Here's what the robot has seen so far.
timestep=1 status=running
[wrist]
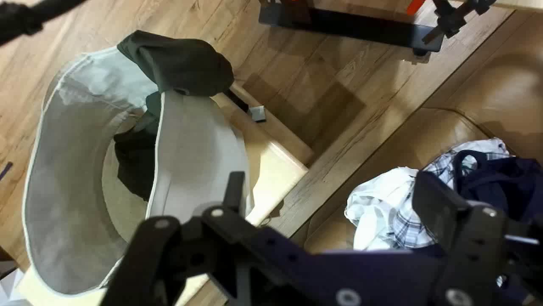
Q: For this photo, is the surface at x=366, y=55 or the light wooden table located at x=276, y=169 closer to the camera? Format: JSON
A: {"value": "light wooden table located at x=276, y=169"}
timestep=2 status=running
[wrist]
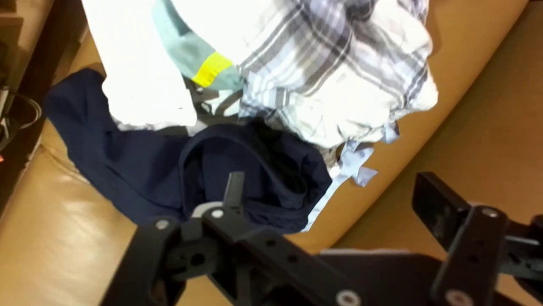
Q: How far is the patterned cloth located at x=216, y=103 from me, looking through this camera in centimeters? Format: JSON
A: {"value_cm": 31.7}
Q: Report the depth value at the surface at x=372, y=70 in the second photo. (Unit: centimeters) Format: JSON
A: {"value_cm": 25.8}
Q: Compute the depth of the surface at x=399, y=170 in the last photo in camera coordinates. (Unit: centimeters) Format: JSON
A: {"value_cm": 55.3}
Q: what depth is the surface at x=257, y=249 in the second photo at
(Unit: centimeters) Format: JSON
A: {"value_cm": 8.9}
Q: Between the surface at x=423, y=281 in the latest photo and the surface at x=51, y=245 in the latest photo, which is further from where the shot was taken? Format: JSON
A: {"value": "surface at x=51, y=245 in the latest photo"}
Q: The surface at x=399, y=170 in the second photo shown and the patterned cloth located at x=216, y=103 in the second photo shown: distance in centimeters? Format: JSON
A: {"value_cm": 37.7}
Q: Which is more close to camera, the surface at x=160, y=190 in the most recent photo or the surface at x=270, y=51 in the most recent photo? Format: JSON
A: {"value": "surface at x=270, y=51 in the most recent photo"}
